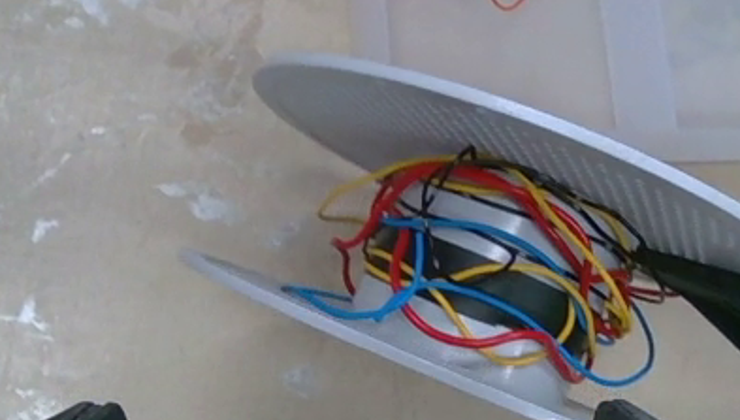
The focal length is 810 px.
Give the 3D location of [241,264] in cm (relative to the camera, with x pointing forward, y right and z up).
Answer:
(38.2, -6.0, -2.6)

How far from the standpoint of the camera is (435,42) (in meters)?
0.429

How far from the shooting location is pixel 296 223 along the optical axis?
15.47 inches

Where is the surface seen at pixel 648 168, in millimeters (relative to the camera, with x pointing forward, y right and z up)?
(202, 70, 10)

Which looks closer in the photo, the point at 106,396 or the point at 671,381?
the point at 106,396

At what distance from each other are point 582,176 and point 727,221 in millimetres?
40

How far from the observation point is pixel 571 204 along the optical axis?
0.786 feet

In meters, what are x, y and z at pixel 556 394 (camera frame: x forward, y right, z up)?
(0.247, 0.058, -0.058)

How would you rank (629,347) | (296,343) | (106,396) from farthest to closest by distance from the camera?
1. (629,347)
2. (296,343)
3. (106,396)

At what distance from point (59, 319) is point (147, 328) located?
0.038m

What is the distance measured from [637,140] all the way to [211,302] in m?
0.236

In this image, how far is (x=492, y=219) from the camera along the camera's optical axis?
23.7 centimetres

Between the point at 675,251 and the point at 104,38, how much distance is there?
27.4cm

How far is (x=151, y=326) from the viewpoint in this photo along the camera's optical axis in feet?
1.201

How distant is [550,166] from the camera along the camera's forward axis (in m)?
0.229

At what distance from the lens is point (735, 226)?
21.4cm

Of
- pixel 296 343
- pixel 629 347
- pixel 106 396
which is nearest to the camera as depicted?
pixel 106 396

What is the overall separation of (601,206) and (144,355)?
0.220 meters

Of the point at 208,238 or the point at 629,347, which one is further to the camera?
the point at 629,347

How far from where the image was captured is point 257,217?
0.389 metres

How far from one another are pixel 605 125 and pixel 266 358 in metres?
0.222

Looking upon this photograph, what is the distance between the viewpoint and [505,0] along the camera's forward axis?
1.456 ft

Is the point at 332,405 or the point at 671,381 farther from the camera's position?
the point at 671,381
